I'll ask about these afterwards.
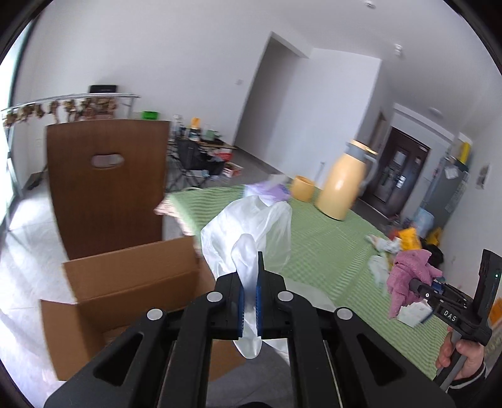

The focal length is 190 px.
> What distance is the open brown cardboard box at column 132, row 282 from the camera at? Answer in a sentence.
That's 0.32 metres.
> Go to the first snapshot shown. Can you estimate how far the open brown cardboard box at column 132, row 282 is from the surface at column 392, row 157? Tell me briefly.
5.32 metres
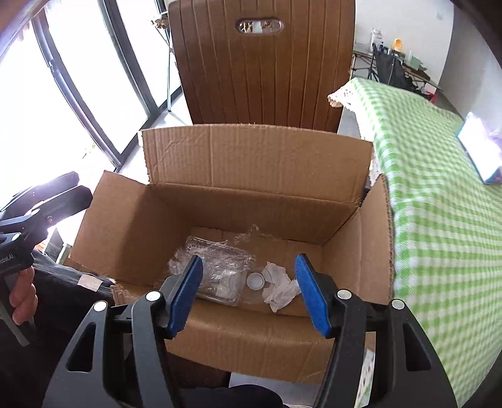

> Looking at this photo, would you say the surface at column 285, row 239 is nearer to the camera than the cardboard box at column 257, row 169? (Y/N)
N
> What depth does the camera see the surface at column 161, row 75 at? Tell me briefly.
Depth: 1.44 metres.
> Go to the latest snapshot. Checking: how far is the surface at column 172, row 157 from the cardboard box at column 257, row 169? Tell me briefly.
approx 0.12 metres
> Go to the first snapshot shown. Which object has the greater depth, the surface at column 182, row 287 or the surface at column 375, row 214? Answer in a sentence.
The surface at column 375, row 214 is deeper.
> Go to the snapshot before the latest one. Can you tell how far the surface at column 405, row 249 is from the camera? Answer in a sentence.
The camera is 0.47 metres from the surface at column 405, row 249.
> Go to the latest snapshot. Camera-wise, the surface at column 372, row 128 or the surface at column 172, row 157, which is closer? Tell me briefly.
Going with the surface at column 372, row 128.
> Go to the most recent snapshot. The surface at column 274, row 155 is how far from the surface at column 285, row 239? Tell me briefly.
Around 0.21 metres, point to point.
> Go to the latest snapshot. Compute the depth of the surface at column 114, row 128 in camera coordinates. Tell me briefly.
Maybe 1.19 metres.
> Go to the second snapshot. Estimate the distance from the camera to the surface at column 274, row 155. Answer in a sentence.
It's roughly 0.21 metres from the lens.
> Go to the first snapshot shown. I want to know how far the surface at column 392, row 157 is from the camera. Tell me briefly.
Approximately 3.71 metres.
